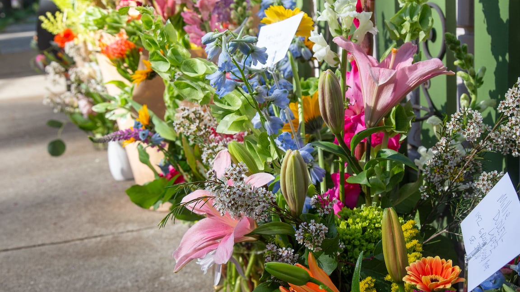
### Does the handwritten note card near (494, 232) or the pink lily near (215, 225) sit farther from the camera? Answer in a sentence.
My answer is the pink lily.

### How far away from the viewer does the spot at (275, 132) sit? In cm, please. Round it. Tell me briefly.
Around 107cm.

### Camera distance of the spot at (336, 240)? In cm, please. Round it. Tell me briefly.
Around 99cm.

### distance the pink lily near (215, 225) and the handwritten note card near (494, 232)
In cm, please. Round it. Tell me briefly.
Somewhere around 33cm.

